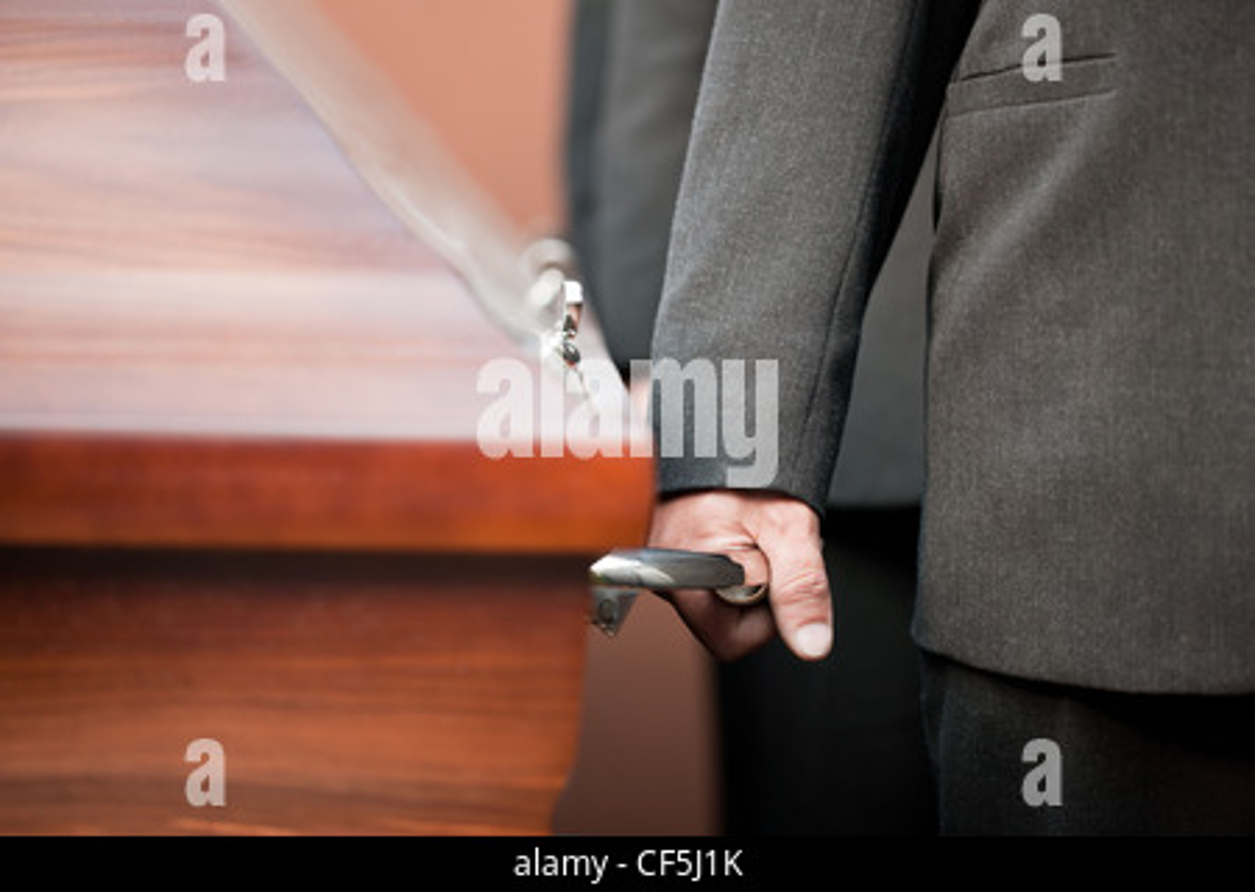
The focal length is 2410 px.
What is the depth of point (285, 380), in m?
1.363
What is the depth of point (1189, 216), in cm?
161.8
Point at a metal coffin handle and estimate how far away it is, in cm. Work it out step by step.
Pixel: (665, 578)
Endpoints: (592, 586), (765, 570)
Size in pixels = √((765 − 592)² + (586 − 570)²) = 174 px
Actual size ≈ 10.5 cm
Depth = focal length × actual size ÷ size in pixels = 2410 × 10.5 ÷ 174 = 145.4 cm
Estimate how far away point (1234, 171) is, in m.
1.615
